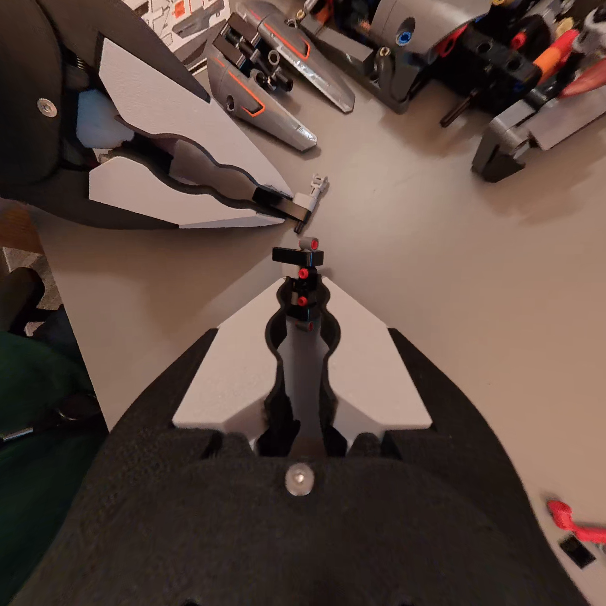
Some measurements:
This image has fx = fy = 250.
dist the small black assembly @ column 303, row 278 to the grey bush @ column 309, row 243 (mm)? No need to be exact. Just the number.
20

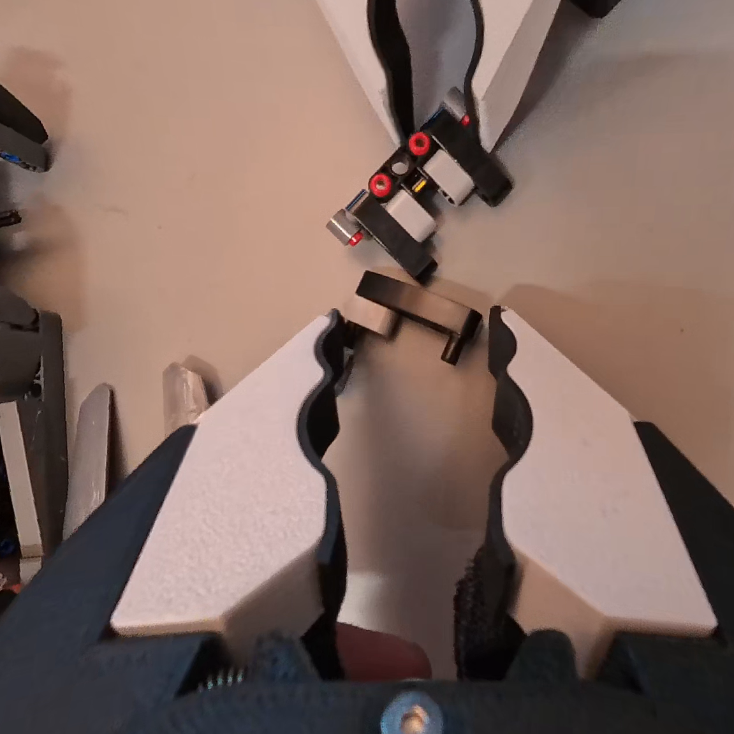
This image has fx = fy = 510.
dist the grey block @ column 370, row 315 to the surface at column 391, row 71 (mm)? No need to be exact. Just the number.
65

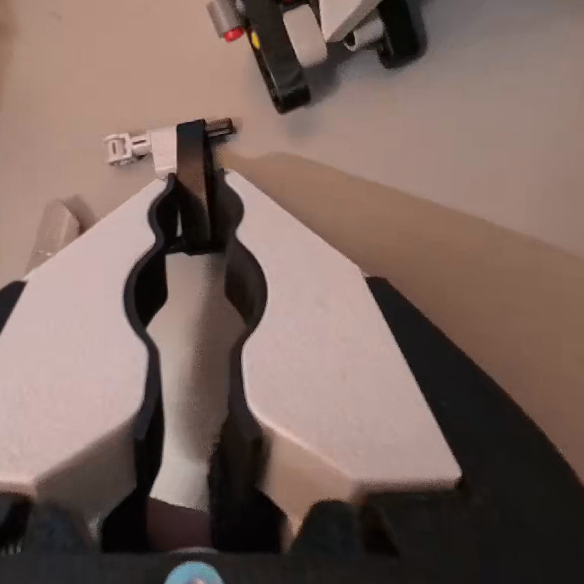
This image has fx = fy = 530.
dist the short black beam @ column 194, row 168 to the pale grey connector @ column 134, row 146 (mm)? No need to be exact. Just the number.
23

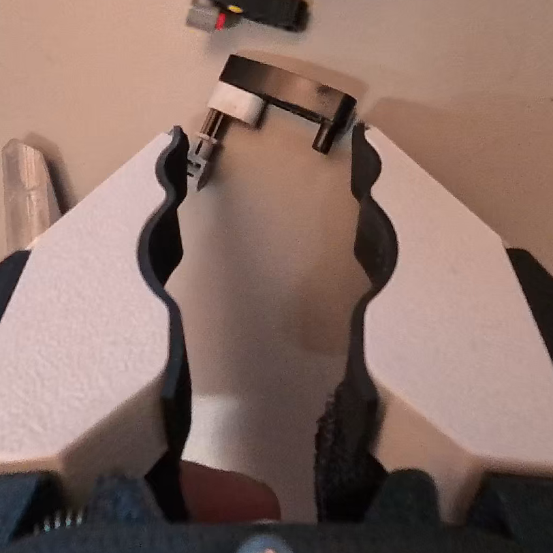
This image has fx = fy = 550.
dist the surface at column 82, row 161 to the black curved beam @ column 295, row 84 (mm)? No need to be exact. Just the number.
70

